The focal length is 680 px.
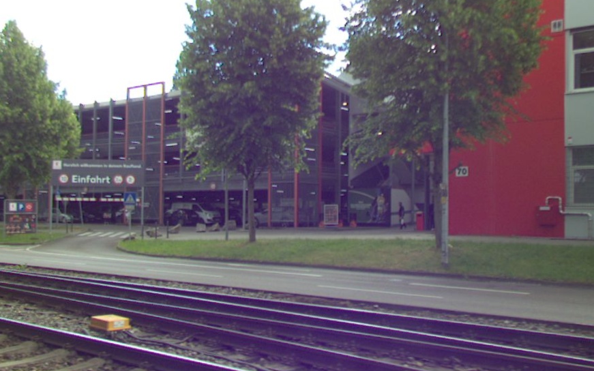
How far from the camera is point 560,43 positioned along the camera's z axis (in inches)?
1075

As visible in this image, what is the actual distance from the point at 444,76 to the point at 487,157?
943cm

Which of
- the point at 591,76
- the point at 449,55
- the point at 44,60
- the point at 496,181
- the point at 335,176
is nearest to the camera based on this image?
the point at 449,55

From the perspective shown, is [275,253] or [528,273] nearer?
[528,273]

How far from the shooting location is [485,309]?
36.8 feet

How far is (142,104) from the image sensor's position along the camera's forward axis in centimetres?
5794

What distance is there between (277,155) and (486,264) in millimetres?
9853

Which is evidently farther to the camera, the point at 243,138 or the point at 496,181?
the point at 496,181

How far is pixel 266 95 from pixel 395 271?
973 cm

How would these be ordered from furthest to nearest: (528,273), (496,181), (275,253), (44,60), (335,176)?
(335,176), (44,60), (496,181), (275,253), (528,273)

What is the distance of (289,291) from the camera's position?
13398mm

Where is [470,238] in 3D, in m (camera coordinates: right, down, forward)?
(7.25, 2.15, 28.64)

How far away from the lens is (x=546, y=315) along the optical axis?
34.4ft

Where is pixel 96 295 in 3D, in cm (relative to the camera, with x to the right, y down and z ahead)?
(-354, 190, 1194)

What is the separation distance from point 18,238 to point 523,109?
30.0 meters

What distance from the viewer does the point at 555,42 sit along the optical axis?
89.9 feet

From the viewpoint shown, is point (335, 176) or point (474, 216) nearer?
point (474, 216)

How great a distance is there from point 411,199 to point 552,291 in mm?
35914

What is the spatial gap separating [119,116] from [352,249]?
156ft

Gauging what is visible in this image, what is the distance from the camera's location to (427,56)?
67.8 ft

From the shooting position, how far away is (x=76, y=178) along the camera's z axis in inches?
1625

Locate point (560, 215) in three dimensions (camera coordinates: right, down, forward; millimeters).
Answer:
(10398, 1124, 26995)

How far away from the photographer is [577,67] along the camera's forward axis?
92.9 ft
